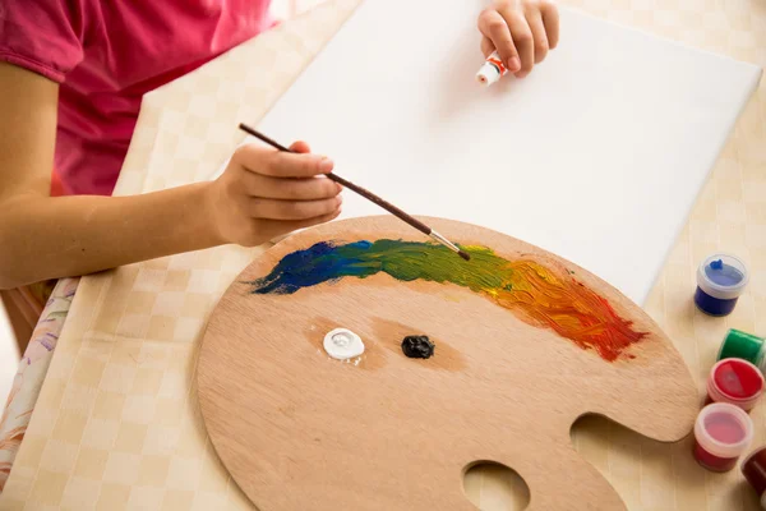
- I want to know how far the paintbrush at x=368, y=197 is from the camera. No need to be exact. Use a full sentence.
- In camera coordinates, the paintbrush at x=368, y=197 has a depth of 74 centimetres.
- Tell me the distance from the viewpoint to the paint bottle at x=721, y=436. No need to be exact. Use a full sentence.
- The paint bottle at x=721, y=436 sits 71 centimetres from the camera.
- i need the depth for the blue paint bottle at x=720, y=284
No need to be exact. Use a full sentence.
- The blue paint bottle at x=720, y=284 is at a depth of 77 centimetres.
